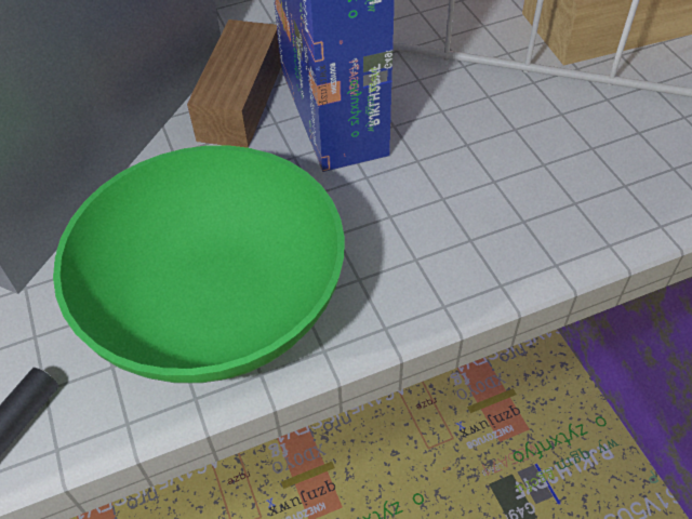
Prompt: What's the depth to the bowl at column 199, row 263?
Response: 0.376 meters or so.

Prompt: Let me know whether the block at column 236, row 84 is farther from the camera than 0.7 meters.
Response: no

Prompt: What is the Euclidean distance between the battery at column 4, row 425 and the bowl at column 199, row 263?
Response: approx 0.114 meters

